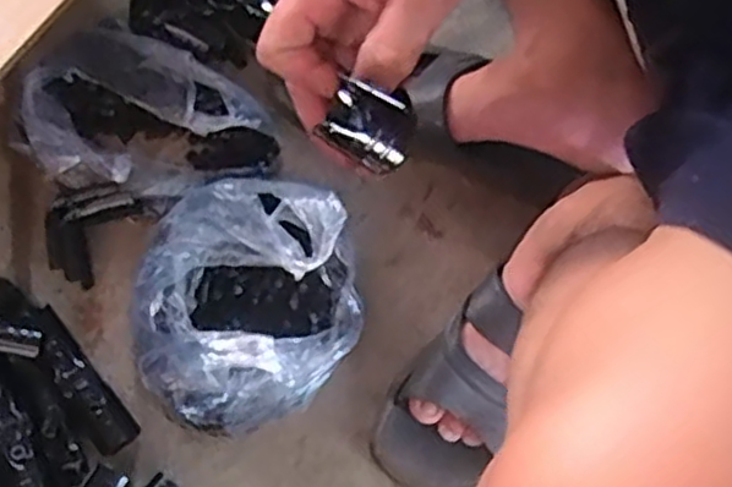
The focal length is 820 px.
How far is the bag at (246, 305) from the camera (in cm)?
59.5
